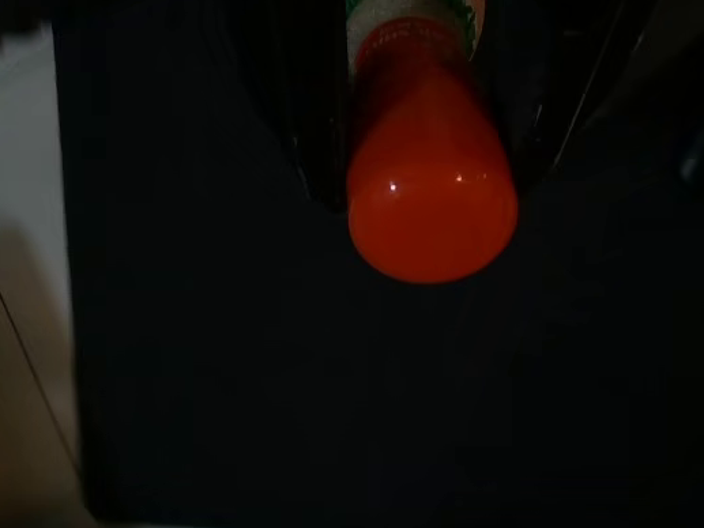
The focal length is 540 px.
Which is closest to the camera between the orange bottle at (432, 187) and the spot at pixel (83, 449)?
The orange bottle at (432, 187) is nearer.

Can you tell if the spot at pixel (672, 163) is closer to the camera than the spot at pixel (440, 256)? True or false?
False.

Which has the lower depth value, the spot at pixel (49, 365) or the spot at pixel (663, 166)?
The closer one is the spot at pixel (663, 166).

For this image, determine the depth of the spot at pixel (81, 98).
Its depth is about 69.7 centimeters.

